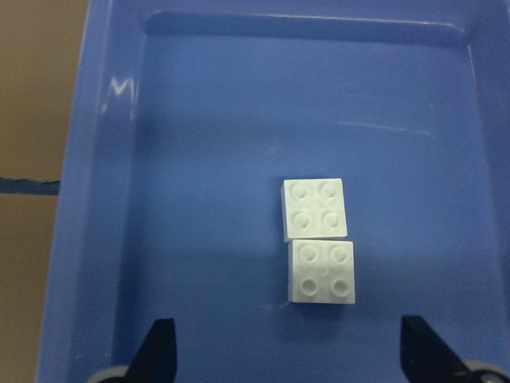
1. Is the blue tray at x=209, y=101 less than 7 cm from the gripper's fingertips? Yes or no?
no
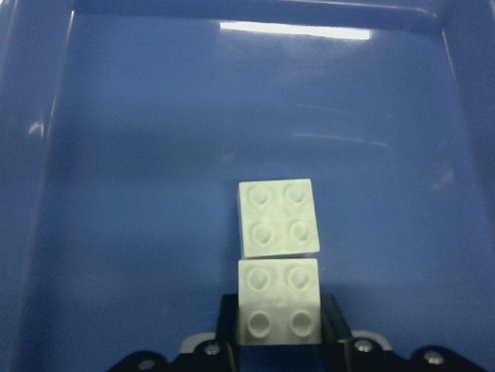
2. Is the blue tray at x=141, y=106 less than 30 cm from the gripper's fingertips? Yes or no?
yes
